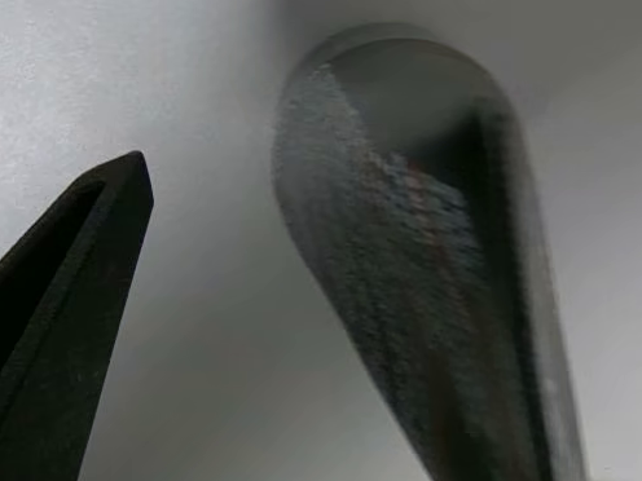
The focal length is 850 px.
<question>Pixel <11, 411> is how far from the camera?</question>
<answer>It's roughly 0.084 m from the lens.</answer>
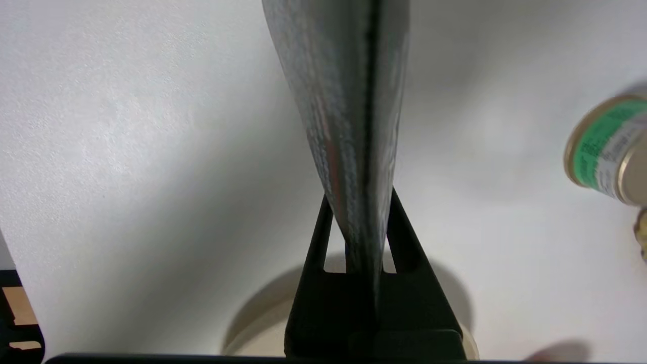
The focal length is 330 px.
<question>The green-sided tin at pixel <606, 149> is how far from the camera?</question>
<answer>It's roughly 0.211 m from the lens.</answer>
